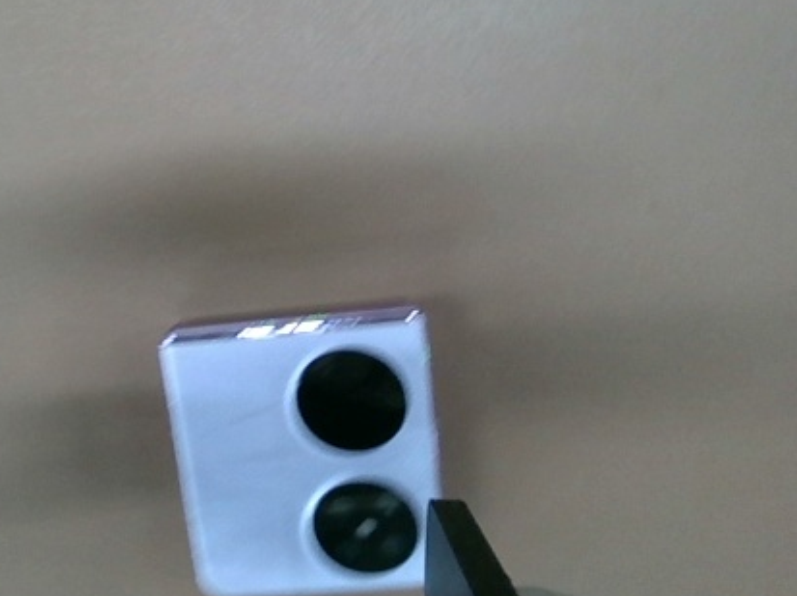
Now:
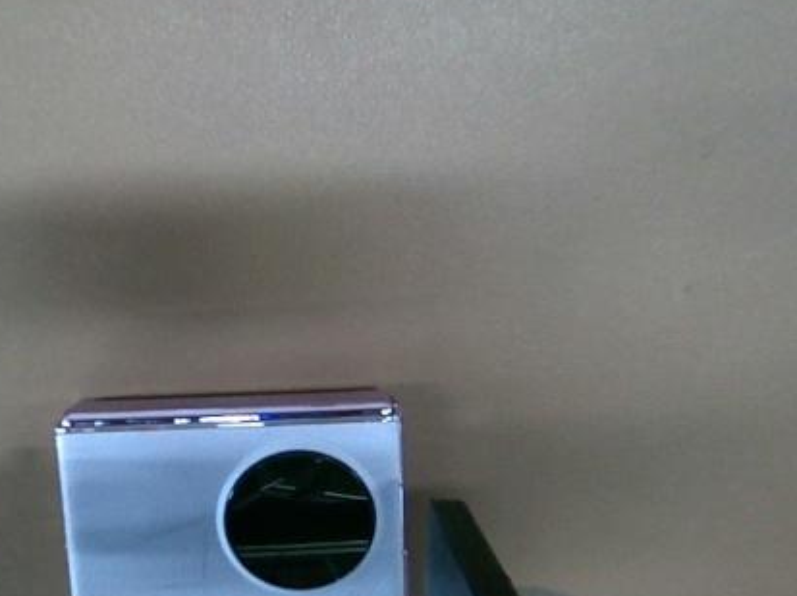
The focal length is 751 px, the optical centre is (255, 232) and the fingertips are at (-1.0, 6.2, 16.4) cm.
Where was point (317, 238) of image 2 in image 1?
[353, 186]
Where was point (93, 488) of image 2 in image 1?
[192, 387]
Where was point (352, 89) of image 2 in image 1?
[371, 68]
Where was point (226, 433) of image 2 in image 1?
[290, 339]
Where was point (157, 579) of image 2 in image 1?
[245, 451]
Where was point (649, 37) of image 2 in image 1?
[606, 9]
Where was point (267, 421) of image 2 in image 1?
[321, 328]
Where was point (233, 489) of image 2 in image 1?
[299, 380]
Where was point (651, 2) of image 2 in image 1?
out of view
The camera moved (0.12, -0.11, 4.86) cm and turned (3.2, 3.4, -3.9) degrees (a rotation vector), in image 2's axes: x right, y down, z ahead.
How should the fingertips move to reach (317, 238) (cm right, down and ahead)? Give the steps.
Same point in image 1: (353, 186)
Lens distortion: small
With the camera's turn undone = (353, 186) rotated by (-3.2, -3.4, 3.9) degrees = (309, 233)
Parallax in x = 309 - 317 = -8 px, too small to triangulate
Depth ≈ 16.5 cm
Right of the camera = (x - centre x) · depth / focal length = (317 - 255) · 16.5 / 751 = 1.4 cm
Down from the camera = (y - centre y) · depth / focal length = (238 - 232) · 16.5 / 751 = 0.1 cm
Offset = (right, down, depth) - fingertips = (1.4, 0.1, 16.5) - (-1.0, 6.2, 16.4) = (2.4, -6.1, 0.1) cm
Between the fingers? no
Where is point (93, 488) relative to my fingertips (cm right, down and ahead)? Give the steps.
Same point in image 1: (192, 387)
Lens distortion: small
With the camera's turn undone = (192, 387) rotated by (-3.2, -3.4, 3.9) degrees = (134, 426)
Parallax in y = 426 - 488 = -62 px
Pixels from centre = 426 - 232 = 194 px
Depth = (focal length · move down - pixels from centre · move ahead) / parallax = (751 · (-0.11) - 194 · 4.86) / (-62) = (-82.61 - 942.84) / (-62) = -1025.45 / (-62) = 16.5 cm
Right of the camera = (x - centre x) · depth / focal length = (93 - 255) · 16.5 / 751 = -3.6 cm
Down from the camera = (y - centre y) · depth / focal length = (488 - 232) · 16.5 / 751 = 5.6 cm
Offset = (right, down, depth) - fingertips = (-3.6, 5.6, 16.5) - (-1.0, 6.2, 16.4) = (-2.6, -0.6, 0.1) cm
Between the fingers? maybe
